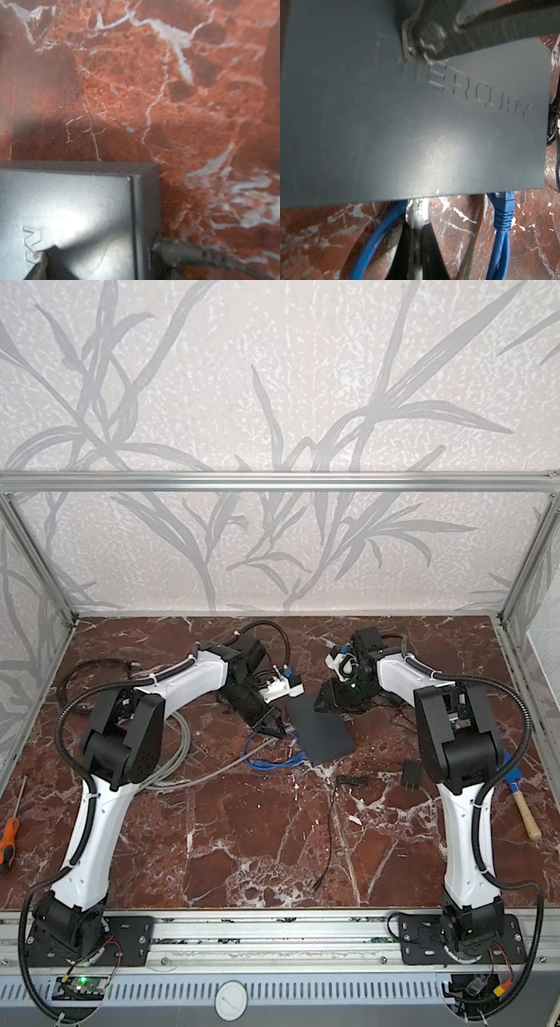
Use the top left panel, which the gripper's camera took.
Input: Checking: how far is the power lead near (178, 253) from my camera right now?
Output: 0.085 m.
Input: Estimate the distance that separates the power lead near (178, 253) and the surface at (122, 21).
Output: 0.091 m.
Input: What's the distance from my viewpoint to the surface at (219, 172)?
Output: 0.088 m.
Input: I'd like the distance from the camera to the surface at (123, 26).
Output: 0.096 m.
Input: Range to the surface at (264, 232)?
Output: 0.084 m.
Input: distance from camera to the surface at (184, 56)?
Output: 0.089 m.
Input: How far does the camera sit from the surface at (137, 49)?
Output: 0.095 m.
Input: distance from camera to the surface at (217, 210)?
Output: 0.089 m.
